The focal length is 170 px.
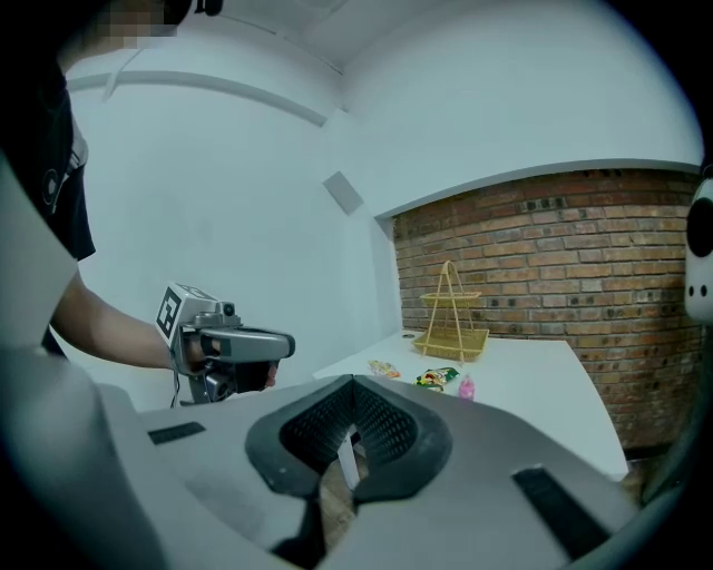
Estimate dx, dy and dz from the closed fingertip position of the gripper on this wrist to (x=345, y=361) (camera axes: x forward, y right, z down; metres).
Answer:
(0.521, -0.034, 0.223)

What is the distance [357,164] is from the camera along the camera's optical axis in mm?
869

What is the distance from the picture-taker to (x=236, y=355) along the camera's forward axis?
14.3 cm

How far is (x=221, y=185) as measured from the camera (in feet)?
1.67

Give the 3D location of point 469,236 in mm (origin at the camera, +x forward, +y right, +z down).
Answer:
(701, 541, -258)

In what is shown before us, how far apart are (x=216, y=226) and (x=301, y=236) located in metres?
0.36

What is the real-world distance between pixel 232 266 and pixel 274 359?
0.57 meters

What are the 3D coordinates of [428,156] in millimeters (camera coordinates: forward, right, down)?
(639, 338, -633)

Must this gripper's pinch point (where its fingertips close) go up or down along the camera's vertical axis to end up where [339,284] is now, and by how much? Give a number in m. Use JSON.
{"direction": "up", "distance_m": 0.084}

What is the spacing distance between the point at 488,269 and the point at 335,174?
2.897 ft

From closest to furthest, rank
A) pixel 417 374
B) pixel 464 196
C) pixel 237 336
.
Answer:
pixel 237 336 < pixel 417 374 < pixel 464 196

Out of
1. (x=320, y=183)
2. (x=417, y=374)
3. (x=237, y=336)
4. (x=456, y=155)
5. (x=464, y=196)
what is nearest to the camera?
(x=237, y=336)

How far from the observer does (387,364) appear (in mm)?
498

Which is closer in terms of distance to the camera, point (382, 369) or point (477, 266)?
point (382, 369)

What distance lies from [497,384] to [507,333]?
0.42 metres

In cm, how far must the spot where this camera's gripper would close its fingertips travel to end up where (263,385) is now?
15.5

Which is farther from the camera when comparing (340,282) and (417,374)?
(340,282)

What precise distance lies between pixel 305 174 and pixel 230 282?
2.183ft

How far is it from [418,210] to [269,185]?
77.8 centimetres

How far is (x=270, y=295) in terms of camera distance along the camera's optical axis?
25.20 inches

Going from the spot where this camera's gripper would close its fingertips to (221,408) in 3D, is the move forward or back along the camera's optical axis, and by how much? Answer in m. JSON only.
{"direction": "back", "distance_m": 0.057}

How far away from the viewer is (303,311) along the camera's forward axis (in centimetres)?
73.3

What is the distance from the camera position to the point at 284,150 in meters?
0.69

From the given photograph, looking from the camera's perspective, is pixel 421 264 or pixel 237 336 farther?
pixel 421 264

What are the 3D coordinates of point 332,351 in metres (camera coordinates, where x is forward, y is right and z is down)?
(0.814, -0.120, 0.306)

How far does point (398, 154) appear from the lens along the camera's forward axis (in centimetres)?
73.3

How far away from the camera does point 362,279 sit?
91.3 cm
